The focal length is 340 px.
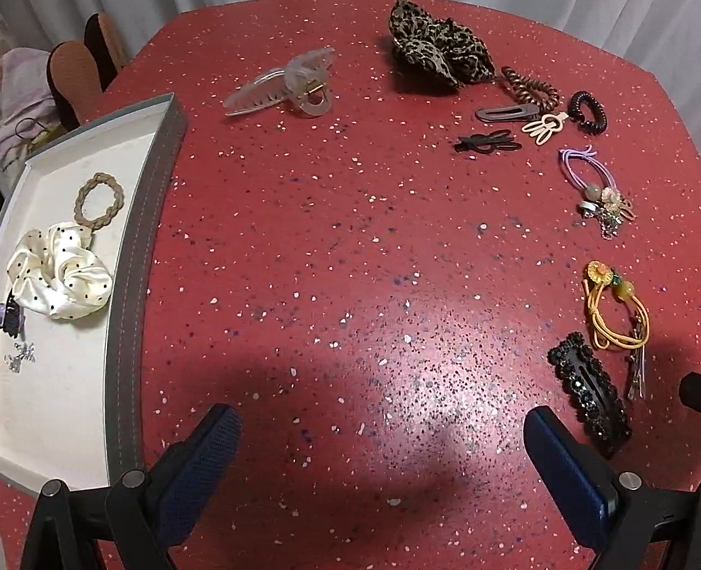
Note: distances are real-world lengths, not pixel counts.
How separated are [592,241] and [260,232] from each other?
0.219 meters

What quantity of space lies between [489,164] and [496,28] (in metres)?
0.255

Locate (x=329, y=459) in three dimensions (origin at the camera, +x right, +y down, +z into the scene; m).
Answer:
(-0.012, 0.086, 0.152)

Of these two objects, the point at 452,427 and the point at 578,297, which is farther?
the point at 578,297

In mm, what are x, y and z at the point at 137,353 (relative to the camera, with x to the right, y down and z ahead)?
(-126, 37, 167)

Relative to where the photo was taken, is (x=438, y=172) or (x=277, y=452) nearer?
(x=277, y=452)

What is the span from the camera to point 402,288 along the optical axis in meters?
0.182

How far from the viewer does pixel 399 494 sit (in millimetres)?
144

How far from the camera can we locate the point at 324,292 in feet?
0.600

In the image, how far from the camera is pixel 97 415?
0.518ft

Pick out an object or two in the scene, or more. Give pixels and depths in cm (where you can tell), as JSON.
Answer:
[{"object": "cream scrunchie", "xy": [62, 274]}, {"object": "tray", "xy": [45, 400]}, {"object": "red table", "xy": [348, 263], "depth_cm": 18.8}]

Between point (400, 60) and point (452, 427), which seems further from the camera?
point (400, 60)

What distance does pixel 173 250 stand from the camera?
0.197 meters

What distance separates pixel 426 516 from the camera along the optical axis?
13.9cm

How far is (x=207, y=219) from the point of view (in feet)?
0.667

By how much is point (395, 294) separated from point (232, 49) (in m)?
0.317

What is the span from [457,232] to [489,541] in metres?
0.179

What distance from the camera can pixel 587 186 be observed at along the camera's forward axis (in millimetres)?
196
